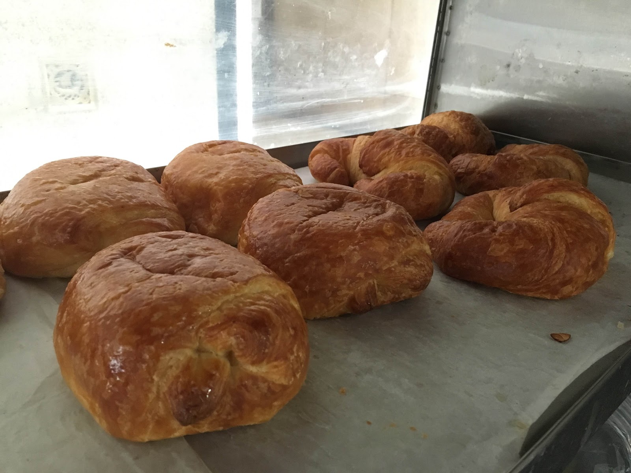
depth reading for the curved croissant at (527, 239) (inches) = 16.0
